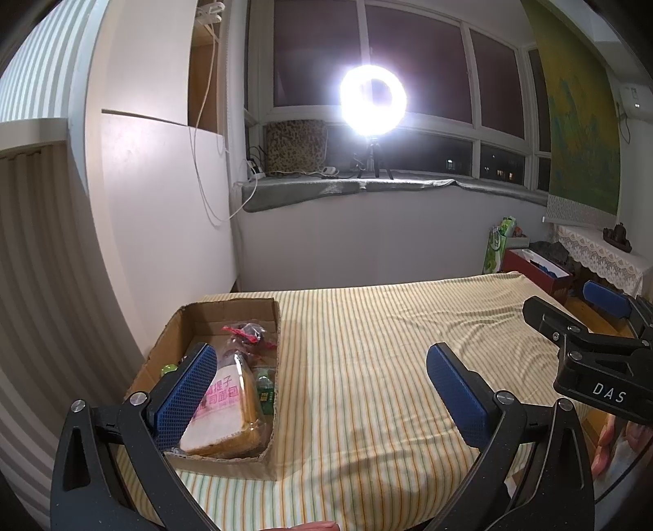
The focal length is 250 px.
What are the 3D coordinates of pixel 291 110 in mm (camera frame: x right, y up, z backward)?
(-183, 975, -1290)

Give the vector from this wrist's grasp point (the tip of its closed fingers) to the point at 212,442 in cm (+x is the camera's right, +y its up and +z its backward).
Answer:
(-9.5, -11.2, -3.5)

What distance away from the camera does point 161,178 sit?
0.37 metres

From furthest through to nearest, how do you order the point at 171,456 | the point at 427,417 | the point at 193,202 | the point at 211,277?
the point at 211,277, the point at 193,202, the point at 427,417, the point at 171,456

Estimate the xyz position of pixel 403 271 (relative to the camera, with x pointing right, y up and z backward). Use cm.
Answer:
(32.9, 0.0, -98.0)

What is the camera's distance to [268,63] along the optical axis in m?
1.15

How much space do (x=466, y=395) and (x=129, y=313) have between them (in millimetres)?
371

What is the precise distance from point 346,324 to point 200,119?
78.7cm

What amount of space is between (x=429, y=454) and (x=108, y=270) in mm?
418

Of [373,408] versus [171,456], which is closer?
[171,456]

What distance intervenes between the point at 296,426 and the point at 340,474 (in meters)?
0.08

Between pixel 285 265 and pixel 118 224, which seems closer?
pixel 118 224

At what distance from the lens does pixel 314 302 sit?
0.47 m

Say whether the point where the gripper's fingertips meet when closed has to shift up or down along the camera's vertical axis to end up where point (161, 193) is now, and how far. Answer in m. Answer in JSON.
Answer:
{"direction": "up", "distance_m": 0.176}

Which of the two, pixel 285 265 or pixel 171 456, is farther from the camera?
pixel 285 265

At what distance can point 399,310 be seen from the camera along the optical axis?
43.5cm

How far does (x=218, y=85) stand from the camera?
0.62 meters

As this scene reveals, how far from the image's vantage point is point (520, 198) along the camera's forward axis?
2.890 feet

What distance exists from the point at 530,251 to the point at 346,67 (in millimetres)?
1494

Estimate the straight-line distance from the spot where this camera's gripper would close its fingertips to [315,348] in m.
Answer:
0.24

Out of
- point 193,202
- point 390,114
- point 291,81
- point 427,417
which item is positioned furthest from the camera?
point 291,81

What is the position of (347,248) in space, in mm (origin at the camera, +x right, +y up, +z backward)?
(96, 87, -919)

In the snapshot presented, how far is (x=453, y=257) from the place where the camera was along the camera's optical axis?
0.98m

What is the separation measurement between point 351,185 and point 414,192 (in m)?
0.24

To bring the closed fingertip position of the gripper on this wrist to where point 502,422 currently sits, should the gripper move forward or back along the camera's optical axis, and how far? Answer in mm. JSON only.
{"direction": "back", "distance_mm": 81}

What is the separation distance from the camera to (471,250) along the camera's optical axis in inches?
38.40

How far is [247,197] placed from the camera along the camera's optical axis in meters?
0.81
